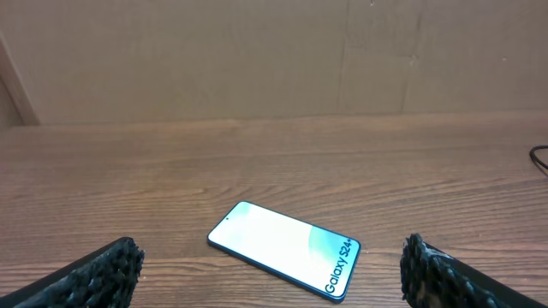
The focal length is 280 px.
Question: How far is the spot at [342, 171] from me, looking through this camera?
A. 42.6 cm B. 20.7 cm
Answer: A

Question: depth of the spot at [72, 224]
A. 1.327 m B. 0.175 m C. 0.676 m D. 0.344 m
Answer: D

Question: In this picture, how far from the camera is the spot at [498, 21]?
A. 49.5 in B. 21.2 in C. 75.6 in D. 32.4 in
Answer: B

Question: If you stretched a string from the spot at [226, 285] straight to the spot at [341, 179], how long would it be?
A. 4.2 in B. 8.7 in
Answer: B

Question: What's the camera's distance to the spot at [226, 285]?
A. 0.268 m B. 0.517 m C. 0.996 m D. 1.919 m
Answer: A

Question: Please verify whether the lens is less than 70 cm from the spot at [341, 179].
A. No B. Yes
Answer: B

